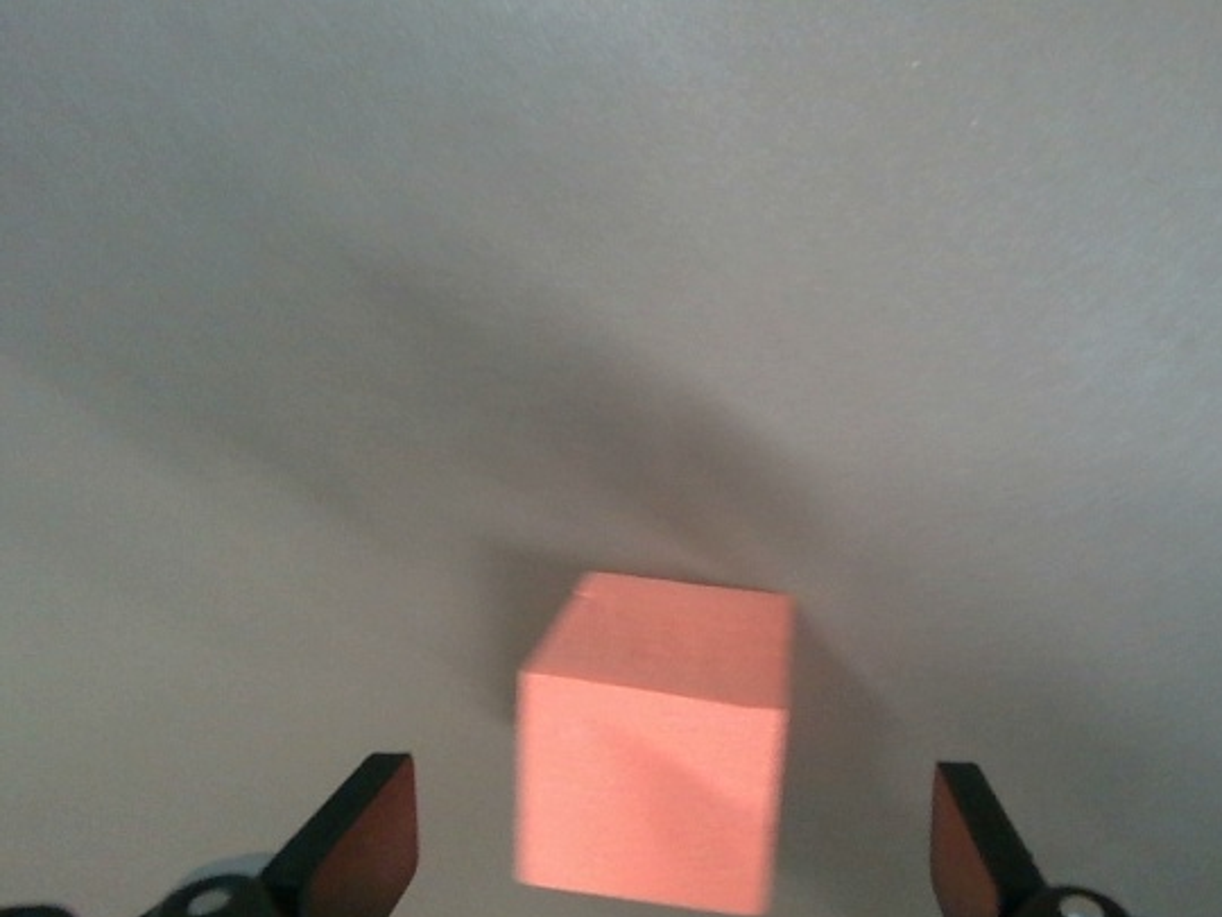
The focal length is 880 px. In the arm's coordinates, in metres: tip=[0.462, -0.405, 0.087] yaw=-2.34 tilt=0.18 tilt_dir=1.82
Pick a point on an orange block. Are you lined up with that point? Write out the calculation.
Orange block: at (657, 684)
Going straight down, the gripper lands at: (692, 747)
Offset right in the image ≈ -0.008 m
Offset up in the image ≈ 0.013 m
Image right, in the arm's axes = (cos(yaw), sin(yaw)) = (cos(-2.34), sin(-2.34)) = (-0.696, -0.718)
Image up, in the arm's axes = (-sin(yaw), cos(yaw)) = (0.718, -0.696)
Move = offset right × image right + offset up × image up = -0.008 × (-0.696, -0.718) + 0.013 × (0.718, -0.696) = (0.015, -0.003) m
New position = tip + move = (0.462, -0.405) + (0.015, -0.003) = (0.477, -0.408) m
Distance to move = √(0.015² + (-0.003)²) = 0.015 m
Lined up (within 0.02 m)? 0.015 < 0.02, so yes
